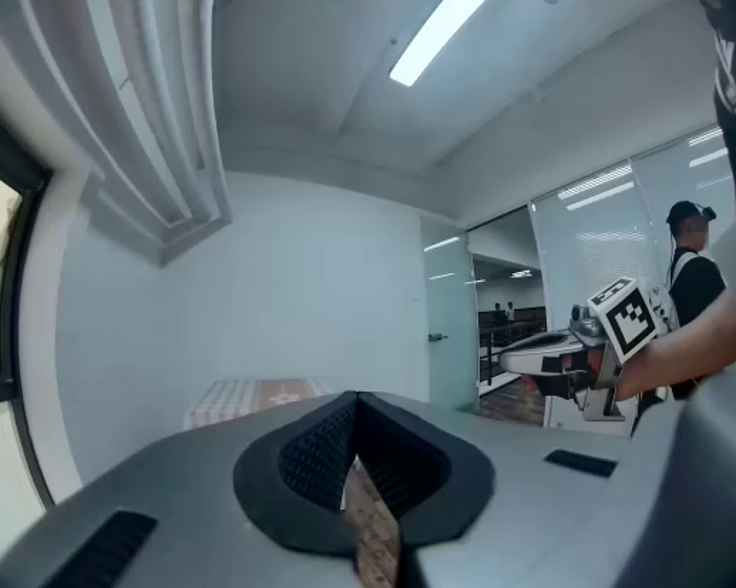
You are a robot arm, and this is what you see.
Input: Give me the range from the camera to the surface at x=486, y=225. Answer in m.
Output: 2.673 meters
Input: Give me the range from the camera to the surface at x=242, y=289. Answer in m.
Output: 1.521 meters
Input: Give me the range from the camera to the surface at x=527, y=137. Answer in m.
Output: 1.804 meters
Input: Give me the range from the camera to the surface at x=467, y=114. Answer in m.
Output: 1.996 meters
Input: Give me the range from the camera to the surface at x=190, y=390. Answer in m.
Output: 1.228 meters
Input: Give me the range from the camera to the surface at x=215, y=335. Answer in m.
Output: 1.386 meters
